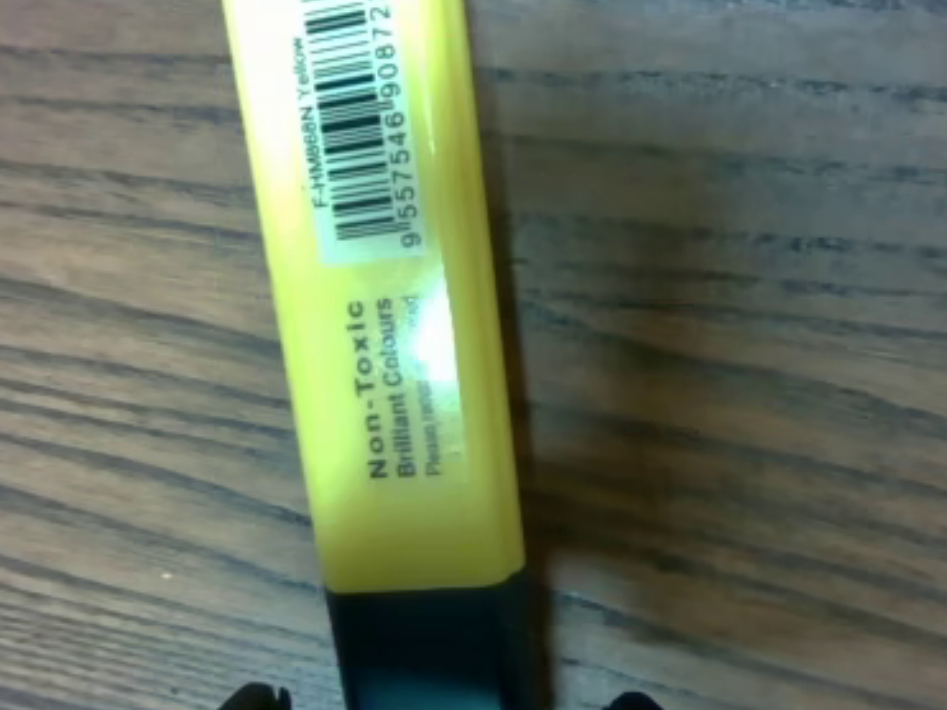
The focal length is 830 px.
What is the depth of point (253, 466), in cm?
11.2
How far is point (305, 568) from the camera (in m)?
0.115
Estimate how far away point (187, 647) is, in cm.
12.1
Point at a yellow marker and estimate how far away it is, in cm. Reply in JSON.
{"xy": [348, 39], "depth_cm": 8.5}
